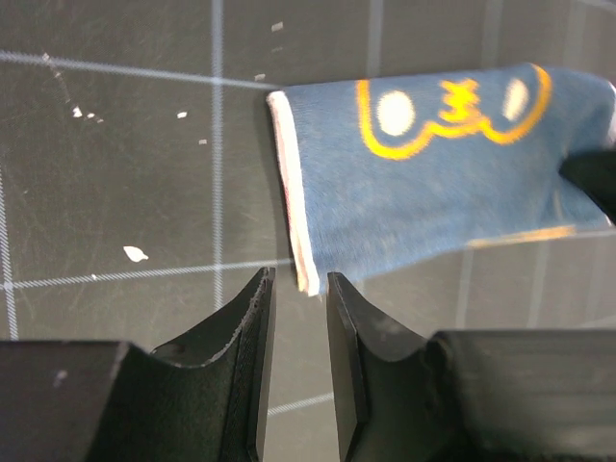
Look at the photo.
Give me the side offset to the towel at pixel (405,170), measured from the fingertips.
Right 0.071 metres.
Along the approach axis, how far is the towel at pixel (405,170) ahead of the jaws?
0.118 metres.
